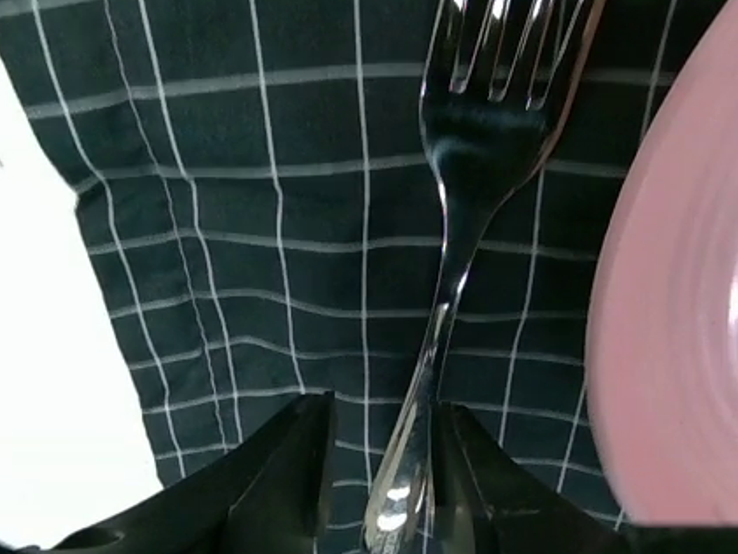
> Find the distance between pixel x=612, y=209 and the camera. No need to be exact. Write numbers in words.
One hundred twenty-seven millimetres.
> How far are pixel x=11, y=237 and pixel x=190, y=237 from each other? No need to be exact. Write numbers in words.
Forty-nine millimetres.
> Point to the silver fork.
x=449, y=262
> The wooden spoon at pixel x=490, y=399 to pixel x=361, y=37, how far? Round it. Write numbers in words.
Wooden spoon not found.
